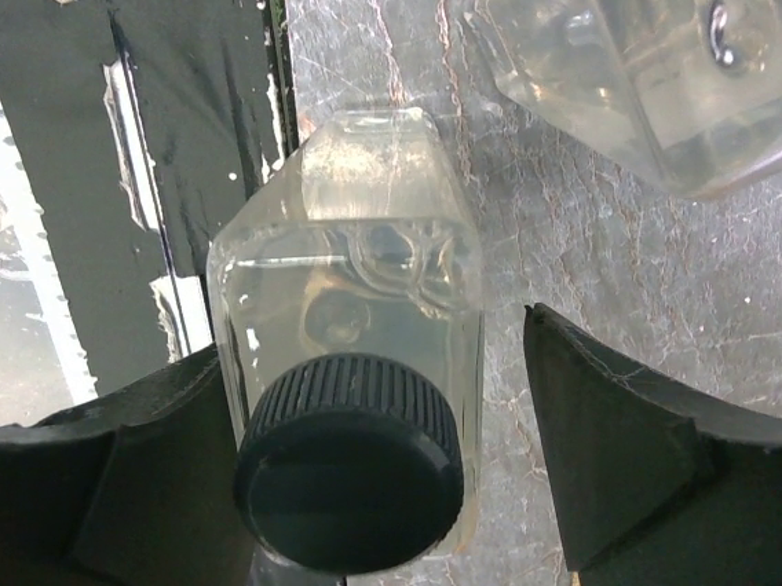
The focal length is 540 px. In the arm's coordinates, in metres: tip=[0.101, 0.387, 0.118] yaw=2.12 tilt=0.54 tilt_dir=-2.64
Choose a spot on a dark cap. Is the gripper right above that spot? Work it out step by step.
Dark cap: pixel (351, 383)
Spot straight below the gripper: (406, 320)
Gap right in the image ~ -0.010 m
Gap up in the image ~ 0.022 m, ignoring height (the point only appears below the landing spot because of the viewpoint)
Image right, in the arm's axes = (cos(yaw), sin(yaw)) = (cos(2.12), sin(2.12)) = (-0.522, 0.853)
Image up, in the arm's axes = (-sin(yaw), cos(yaw)) = (-0.853, -0.522)
Move = gap right * image right + gap up * image up = -0.010 * (-0.522, 0.853) + 0.022 * (-0.853, -0.522) = (-0.014, -0.020) m
Goal = tip + move = (0.101, 0.387) + (-0.014, -0.020) = (0.087, 0.367) m
Distance to move = sqrt((-0.014)**2 + (-0.020)**2) = 0.024 m
Lined up (within 0.02 m)? 0.024 >= 0.02, so no
